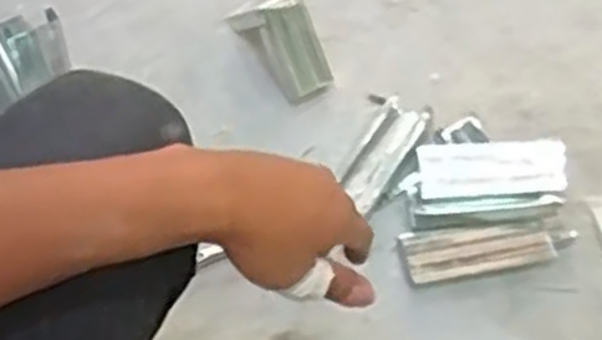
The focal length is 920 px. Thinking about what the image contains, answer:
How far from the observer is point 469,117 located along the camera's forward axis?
2.986 feet

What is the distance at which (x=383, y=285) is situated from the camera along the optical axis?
82.5 cm

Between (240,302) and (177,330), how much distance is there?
0.060 meters

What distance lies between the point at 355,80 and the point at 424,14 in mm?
103

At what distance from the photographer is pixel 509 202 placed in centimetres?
85.6

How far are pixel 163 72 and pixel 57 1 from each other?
135 millimetres

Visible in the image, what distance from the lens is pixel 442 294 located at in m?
0.834

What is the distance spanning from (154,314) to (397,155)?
433mm

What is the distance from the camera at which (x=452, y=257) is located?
842 mm

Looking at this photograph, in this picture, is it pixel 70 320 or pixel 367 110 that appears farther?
pixel 367 110

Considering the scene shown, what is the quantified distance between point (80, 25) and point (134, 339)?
55.9 cm

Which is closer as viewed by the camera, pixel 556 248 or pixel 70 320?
pixel 70 320

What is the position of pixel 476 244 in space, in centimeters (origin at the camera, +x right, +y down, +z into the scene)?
(16.3, 6.9, 84.8)

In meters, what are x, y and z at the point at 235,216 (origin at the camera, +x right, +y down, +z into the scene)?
(-0.032, 0.023, 0.452)

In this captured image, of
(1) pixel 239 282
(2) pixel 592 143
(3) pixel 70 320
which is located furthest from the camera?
(2) pixel 592 143

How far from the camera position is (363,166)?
89.2 cm

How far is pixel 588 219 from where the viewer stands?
0.868 m

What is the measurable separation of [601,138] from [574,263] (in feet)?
0.450

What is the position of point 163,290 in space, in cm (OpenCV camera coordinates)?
(-7.4, 6.5, 49.3)

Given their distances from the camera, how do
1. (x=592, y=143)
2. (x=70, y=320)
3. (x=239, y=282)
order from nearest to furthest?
(x=70, y=320)
(x=239, y=282)
(x=592, y=143)

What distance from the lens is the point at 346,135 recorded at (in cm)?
91.7

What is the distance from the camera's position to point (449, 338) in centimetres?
82.1
